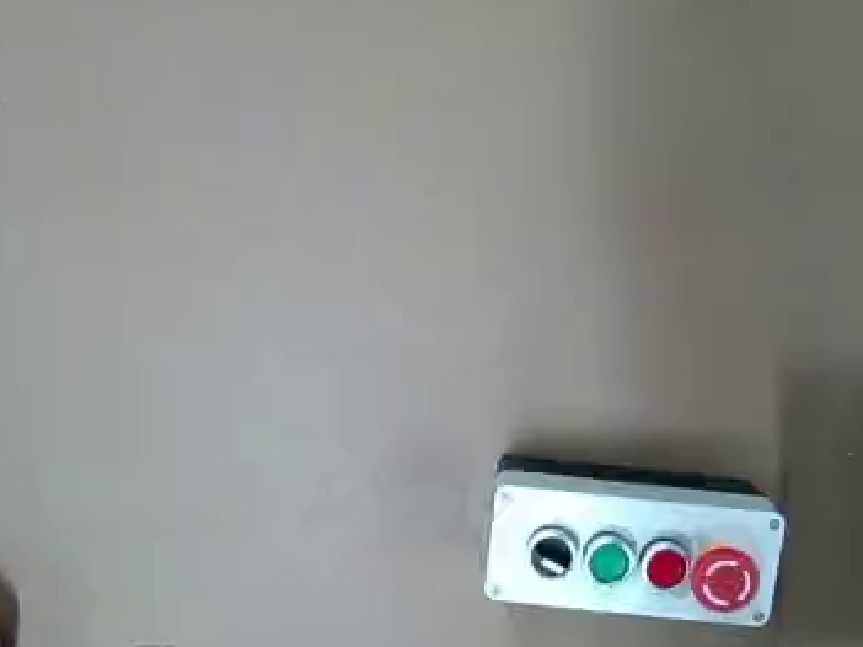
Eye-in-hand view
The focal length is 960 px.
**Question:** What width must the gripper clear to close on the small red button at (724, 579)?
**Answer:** 38 millimeters.

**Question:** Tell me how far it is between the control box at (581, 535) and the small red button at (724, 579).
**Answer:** 84 millimeters.

